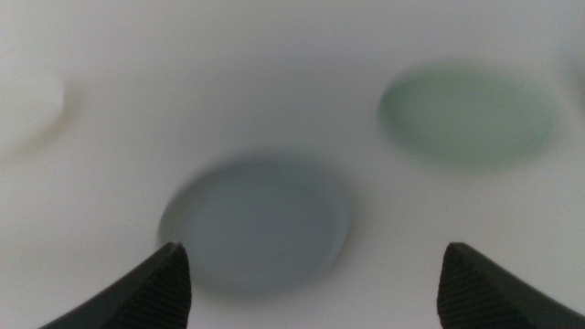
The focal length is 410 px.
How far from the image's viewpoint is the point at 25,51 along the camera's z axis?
2.060ft

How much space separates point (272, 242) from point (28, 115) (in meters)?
0.38

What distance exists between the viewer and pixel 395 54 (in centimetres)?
55.0

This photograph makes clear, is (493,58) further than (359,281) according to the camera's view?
Yes

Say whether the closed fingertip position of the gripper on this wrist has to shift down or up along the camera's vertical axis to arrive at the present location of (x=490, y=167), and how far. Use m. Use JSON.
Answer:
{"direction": "up", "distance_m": 0.027}

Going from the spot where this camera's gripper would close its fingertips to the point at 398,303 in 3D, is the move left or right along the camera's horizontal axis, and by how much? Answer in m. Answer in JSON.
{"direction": "right", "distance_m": 0.081}

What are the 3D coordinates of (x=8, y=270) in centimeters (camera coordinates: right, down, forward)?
(-27.3, 10.2, 39.8)

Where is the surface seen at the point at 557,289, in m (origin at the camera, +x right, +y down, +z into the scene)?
(0.216, 0.103, 0.338)

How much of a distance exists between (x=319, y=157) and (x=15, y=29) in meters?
0.57

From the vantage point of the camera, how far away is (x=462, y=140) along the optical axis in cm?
44.4

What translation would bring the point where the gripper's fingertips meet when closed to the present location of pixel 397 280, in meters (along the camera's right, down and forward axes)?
(0.083, 0.068, 0.237)

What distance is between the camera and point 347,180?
0.43 metres

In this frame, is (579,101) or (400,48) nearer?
(579,101)

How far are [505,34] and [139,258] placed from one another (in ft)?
1.72

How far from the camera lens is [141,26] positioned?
0.64 meters

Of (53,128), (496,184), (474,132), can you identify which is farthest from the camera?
(53,128)

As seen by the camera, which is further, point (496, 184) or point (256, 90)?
point (256, 90)

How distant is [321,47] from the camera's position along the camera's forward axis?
57.0 cm

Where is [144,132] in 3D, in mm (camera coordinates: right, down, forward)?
(-177, -37, 496)

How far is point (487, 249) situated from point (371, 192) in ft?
0.38

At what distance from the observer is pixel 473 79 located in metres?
0.50

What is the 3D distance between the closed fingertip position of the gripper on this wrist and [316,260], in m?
0.26

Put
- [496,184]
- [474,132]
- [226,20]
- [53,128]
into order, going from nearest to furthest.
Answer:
1. [496,184]
2. [474,132]
3. [53,128]
4. [226,20]

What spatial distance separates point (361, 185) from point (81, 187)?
0.30m

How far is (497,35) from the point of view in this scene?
55.0 cm

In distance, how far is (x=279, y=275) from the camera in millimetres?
367

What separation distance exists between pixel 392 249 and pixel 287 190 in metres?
0.12
